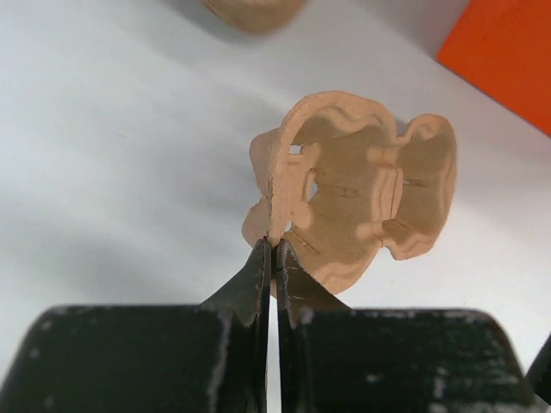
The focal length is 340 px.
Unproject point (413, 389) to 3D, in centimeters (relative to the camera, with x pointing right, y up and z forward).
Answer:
(1.2, -1.6, 3.0)

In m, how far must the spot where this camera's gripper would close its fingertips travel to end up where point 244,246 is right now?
0.169

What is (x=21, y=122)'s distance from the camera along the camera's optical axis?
293 mm

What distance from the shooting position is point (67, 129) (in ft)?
0.970

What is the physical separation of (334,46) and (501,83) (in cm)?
14.4

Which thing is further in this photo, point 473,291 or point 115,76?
point 473,291

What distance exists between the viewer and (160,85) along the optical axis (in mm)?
295

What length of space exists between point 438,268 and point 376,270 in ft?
0.202

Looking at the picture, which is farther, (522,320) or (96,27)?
(522,320)

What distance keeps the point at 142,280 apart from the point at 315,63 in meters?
0.254

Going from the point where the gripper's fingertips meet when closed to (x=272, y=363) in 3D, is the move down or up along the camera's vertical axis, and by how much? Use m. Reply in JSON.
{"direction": "down", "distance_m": 0.033}

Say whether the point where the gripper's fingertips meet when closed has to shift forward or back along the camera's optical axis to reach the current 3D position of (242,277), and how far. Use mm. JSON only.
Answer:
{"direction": "back", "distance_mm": 48}

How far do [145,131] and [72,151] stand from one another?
0.067 meters

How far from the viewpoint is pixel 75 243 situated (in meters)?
0.307

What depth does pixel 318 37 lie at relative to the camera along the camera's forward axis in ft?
0.970

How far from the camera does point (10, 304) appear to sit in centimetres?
31.1

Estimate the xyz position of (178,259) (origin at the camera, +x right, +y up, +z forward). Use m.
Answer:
(-0.093, -0.047, 0.314)

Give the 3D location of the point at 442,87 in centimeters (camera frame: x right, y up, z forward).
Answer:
(15.0, 11.2, 30.5)

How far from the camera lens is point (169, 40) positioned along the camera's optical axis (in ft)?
0.955

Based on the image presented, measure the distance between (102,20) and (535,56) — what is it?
0.340 metres

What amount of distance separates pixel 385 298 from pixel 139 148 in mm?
270

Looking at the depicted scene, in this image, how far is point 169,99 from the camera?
297 millimetres

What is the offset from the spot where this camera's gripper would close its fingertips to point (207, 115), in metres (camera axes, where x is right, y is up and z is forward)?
(-0.061, 0.101, 0.151)

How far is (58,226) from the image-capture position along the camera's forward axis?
1.000ft
